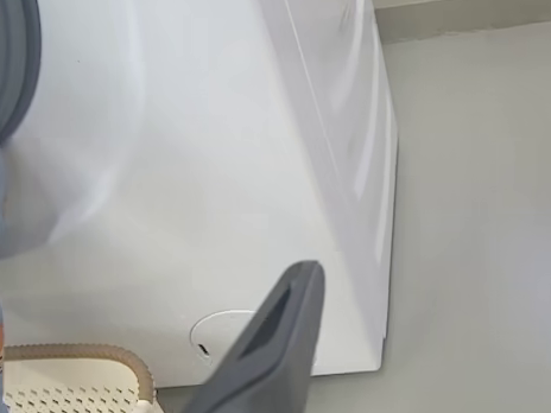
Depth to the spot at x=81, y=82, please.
40.3 cm
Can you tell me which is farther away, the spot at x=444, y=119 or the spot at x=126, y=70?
the spot at x=444, y=119
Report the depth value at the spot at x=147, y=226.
45.7 cm
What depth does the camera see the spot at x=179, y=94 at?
37.3 cm
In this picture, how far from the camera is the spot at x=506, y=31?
97.1 cm
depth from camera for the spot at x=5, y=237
50.6 cm
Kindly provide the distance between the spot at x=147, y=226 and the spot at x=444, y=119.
51.9 cm
